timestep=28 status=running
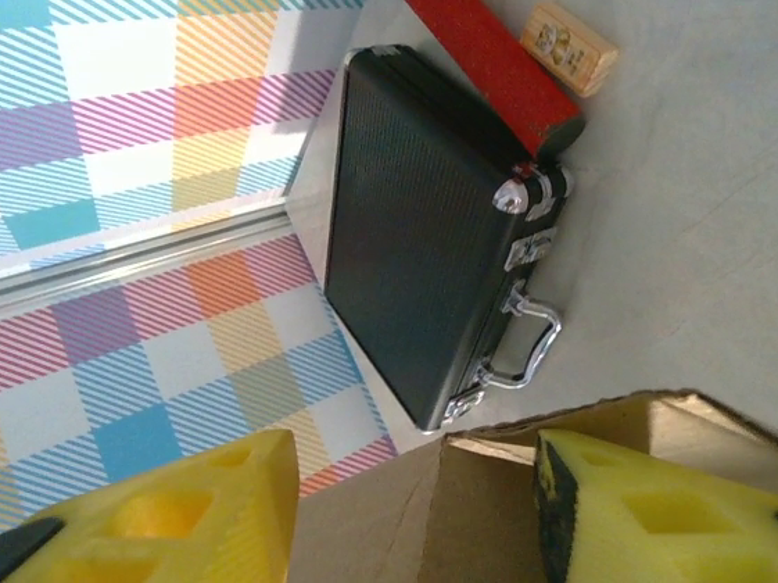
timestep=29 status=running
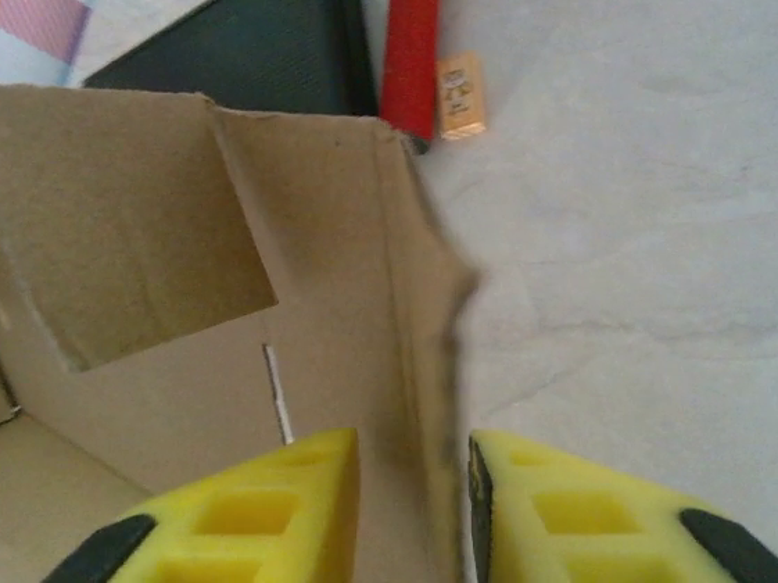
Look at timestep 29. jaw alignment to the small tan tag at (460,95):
Right 0.035 metres / up 0.002 metres.
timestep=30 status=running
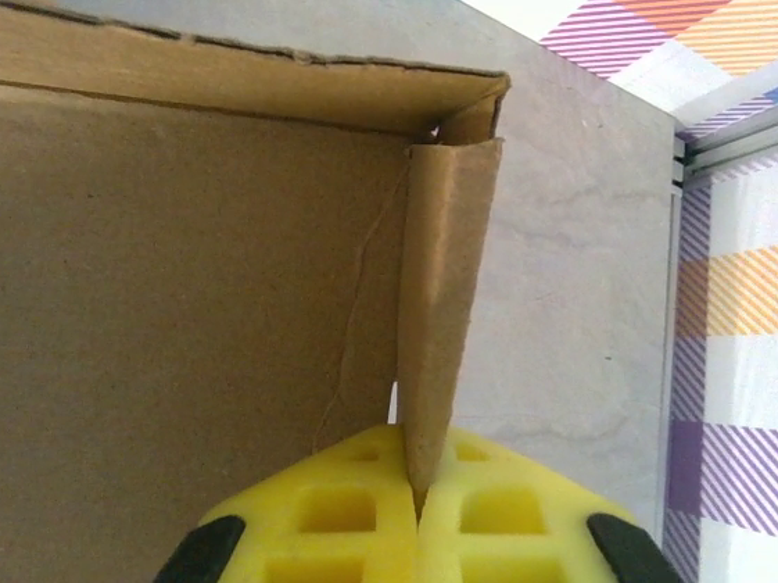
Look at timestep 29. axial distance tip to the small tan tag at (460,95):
0.327 metres.
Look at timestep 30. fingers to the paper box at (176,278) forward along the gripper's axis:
0.023 metres.
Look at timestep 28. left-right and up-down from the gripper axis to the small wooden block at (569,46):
Right 0.093 metres / up 0.040 metres.
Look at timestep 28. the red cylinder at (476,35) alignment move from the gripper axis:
Right 0.043 metres / up 0.043 metres.
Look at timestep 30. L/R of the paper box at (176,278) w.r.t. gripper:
Left.
